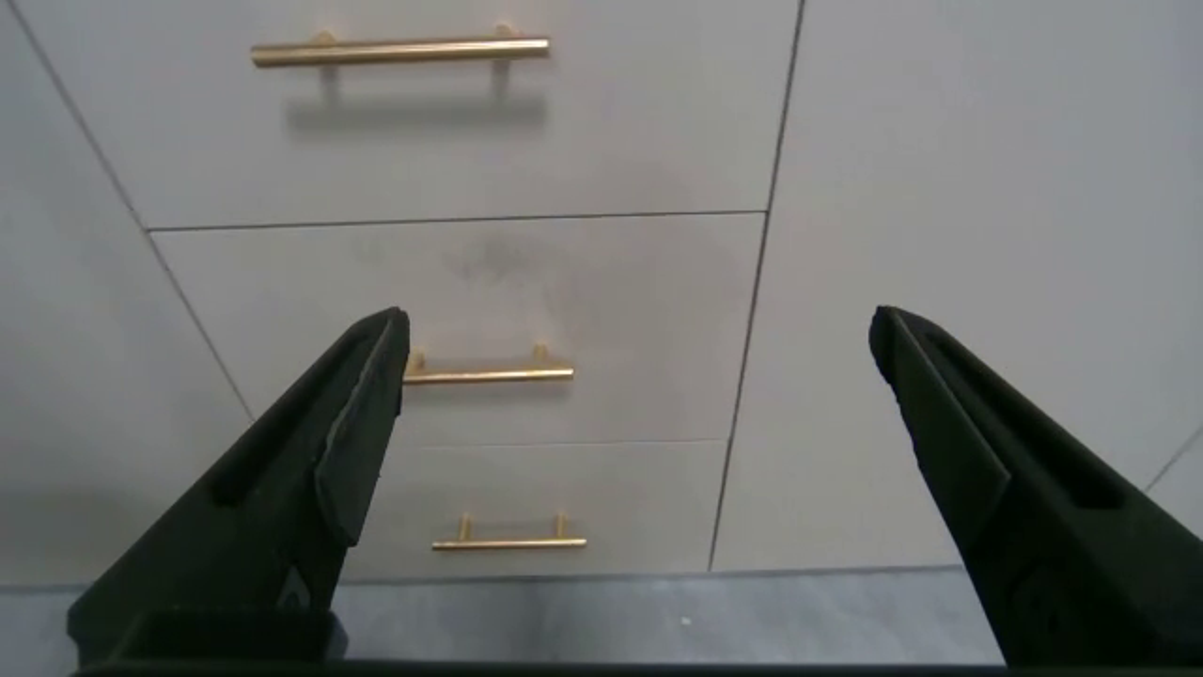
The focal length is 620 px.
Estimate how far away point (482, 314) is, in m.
0.470
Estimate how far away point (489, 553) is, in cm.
71.8
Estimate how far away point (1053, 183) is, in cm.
41.6
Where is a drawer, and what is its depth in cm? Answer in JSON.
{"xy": [621, 128], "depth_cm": 37.6}
